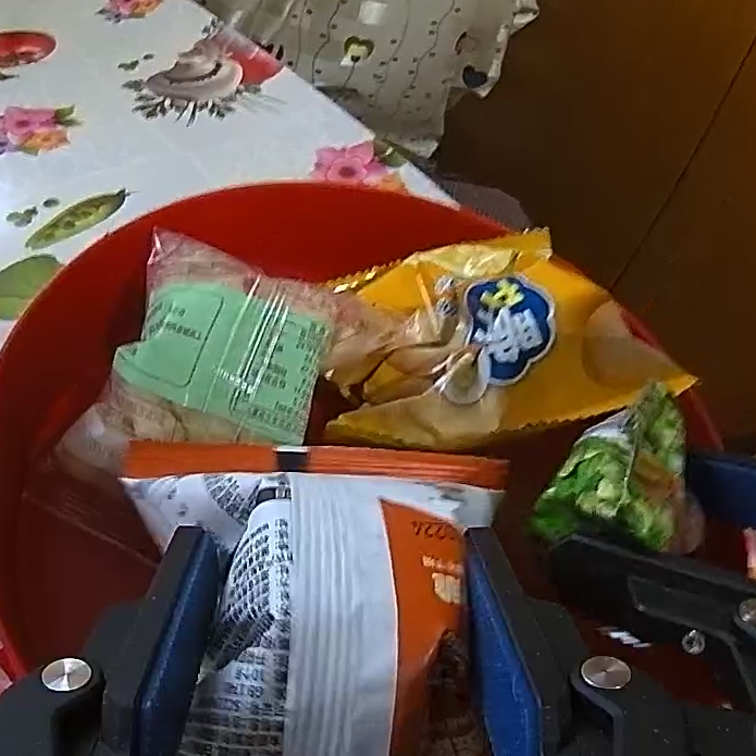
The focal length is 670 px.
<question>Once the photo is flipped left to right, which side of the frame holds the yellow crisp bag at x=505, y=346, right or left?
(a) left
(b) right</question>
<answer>a</answer>
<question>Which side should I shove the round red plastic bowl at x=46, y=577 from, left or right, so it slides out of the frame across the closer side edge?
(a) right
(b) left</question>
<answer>a</answer>
